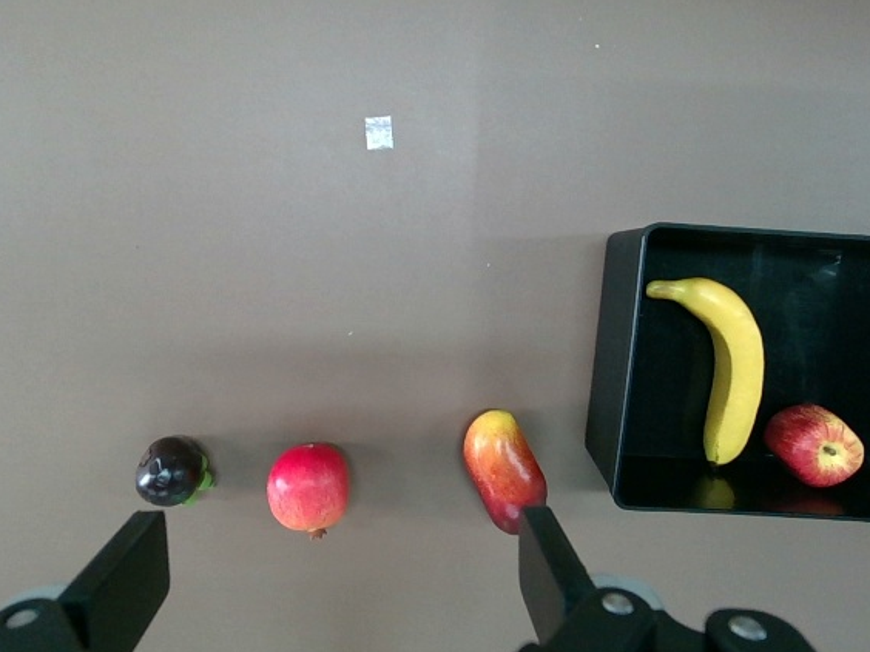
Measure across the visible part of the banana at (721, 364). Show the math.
Actual span: about 16.1 cm
Endpoints: (690, 277), (748, 436)
Span in the image = sqrt((748 - 690)^2 + (436 - 277)^2) = 169 px
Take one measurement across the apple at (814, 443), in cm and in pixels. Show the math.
Actual span: about 6.3 cm
Endpoints: (790, 468), (840, 418)
Span in the image = sqrt((840 - 790)^2 + (468 - 418)^2) = 71 px
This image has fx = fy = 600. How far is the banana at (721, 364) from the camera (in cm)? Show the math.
Depth = focal length * actual span / span in the image = 600 * 16.1 / 169 = 57.2 cm
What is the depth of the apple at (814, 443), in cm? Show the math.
Depth = focal length * actual span / span in the image = 600 * 6.3 / 71 = 53.2 cm
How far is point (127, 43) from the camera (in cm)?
53.6
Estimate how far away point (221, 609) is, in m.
0.608
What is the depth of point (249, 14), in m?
0.534
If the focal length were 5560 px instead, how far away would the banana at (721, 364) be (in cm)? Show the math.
Depth = focal length * actual span / span in the image = 5560 * 16.1 / 169 = 529.7 cm
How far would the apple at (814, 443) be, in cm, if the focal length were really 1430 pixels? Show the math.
Depth = focal length * actual span / span in the image = 1430 * 6.3 / 71 = 126.9 cm
